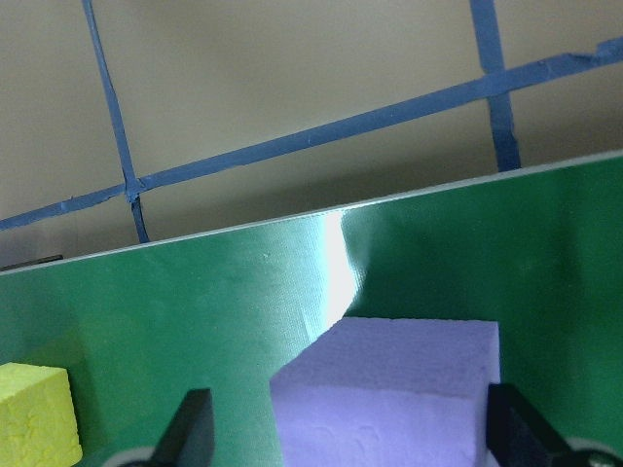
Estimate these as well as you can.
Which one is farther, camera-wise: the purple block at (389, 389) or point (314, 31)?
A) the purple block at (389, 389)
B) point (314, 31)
B)
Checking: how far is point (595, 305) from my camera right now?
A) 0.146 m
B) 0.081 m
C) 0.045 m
A)
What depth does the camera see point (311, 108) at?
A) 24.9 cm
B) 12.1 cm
A)
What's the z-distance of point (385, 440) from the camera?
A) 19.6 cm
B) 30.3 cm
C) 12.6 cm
C)
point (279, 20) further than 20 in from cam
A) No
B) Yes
A)
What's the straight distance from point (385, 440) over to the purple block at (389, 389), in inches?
0.6 in.
